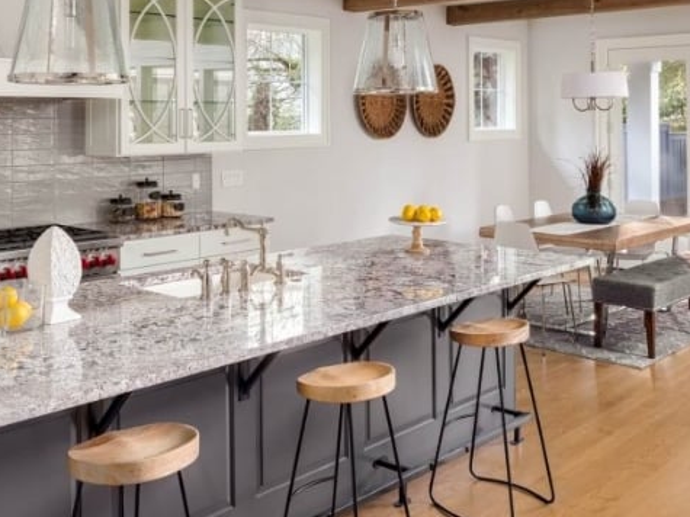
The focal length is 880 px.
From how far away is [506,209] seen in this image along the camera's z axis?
7096mm

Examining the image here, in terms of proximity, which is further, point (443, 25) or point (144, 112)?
point (443, 25)

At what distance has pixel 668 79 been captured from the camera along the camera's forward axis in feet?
28.3

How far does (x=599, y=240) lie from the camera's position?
240 inches

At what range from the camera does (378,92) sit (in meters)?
3.32

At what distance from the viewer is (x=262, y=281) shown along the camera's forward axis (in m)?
3.33

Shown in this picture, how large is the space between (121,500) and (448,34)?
260 inches

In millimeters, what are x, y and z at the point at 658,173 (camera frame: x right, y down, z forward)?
(2929, -801, 8791)

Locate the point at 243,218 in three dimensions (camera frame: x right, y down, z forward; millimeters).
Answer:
(-642, -252, 5535)

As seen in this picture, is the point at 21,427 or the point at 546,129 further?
the point at 546,129

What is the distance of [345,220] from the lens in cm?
707

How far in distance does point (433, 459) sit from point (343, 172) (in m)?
3.60

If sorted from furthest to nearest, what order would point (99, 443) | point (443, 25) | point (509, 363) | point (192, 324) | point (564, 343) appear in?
point (443, 25) > point (564, 343) > point (509, 363) > point (192, 324) > point (99, 443)

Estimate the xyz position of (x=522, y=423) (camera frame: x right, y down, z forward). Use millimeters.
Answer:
(782, 738, 4079)

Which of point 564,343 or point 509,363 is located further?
point 564,343

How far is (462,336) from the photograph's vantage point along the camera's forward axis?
3338 millimetres

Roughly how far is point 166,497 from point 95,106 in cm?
294

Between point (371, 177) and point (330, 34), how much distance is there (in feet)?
4.03

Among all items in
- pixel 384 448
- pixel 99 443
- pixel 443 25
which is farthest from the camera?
pixel 443 25

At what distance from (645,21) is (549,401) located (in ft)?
16.6

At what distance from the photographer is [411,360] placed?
3673 mm

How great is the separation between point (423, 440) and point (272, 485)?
37.0 inches

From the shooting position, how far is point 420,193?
25.8 feet
